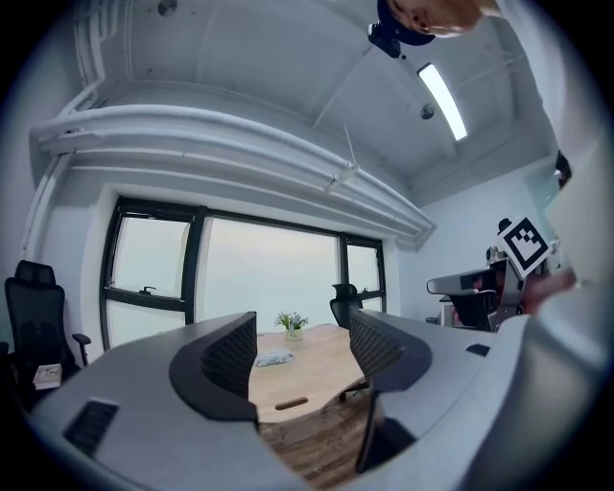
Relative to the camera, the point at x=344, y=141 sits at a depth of 1.97 metres.
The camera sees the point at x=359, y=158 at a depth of 2.04 metres.
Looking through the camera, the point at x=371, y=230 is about 1.88 metres away.
